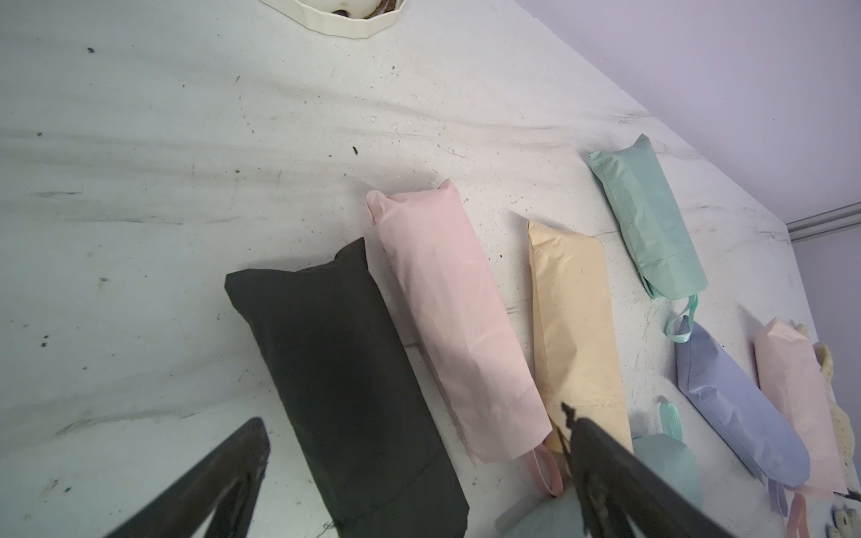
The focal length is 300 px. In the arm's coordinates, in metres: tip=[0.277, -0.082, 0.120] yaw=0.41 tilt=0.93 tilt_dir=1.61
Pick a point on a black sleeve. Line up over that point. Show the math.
Black sleeve: pixel (344, 373)
Where the gripper would land: (365, 419)
Offset right in the image ≈ -0.012 m
Offset up in the image ≈ 0.020 m
Image right, in the arm's axes = (cos(yaw), sin(yaw)) = (cos(0.41), sin(0.41)) = (0.917, 0.399)
Image up, in the arm's axes = (-sin(yaw), cos(yaw)) = (-0.399, 0.917)
Move = offset right * image right + offset up * image up = -0.012 * (0.917, 0.399) + 0.020 * (-0.399, 0.917) = (-0.019, 0.014) m
New position = tip + move = (0.277, -0.082) + (-0.019, 0.014) = (0.258, -0.068) m
Distance to move = sqrt((-0.019)^2 + 0.014^2) = 0.024 m
Lined up already (within 0.02 m)? 0.024 >= 0.02, so no
